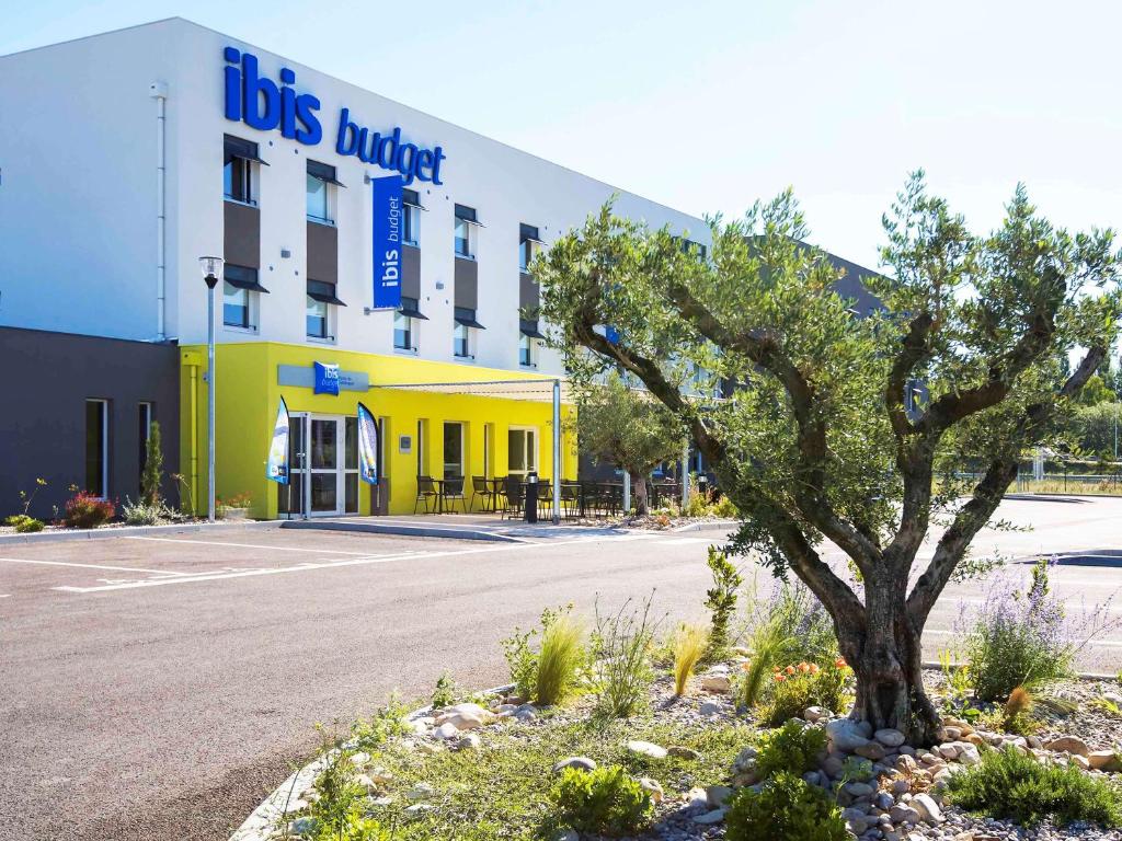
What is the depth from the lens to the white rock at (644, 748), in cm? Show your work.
Edges: (626, 744), (667, 753)
True span parallel to the image plane ≈ 20.2 cm
Span in the image = sqrt((667 - 626)^2 + (753 - 744)^2) = 42 px
Focal length ≈ 1070 px
Distance = focal length * true span / span in the image = 1070 * 20.2 / 42 = 514.6 cm
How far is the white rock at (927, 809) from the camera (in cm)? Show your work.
Edges: (917, 793), (937, 824)
True span parallel to the image plane ≈ 14.5 cm
Span in the image = sqrt((937 - 917)^2 + (824 - 793)^2) = 37 px
Distance = focal length * true span / span in the image = 1070 * 14.5 / 37 = 419.3 cm
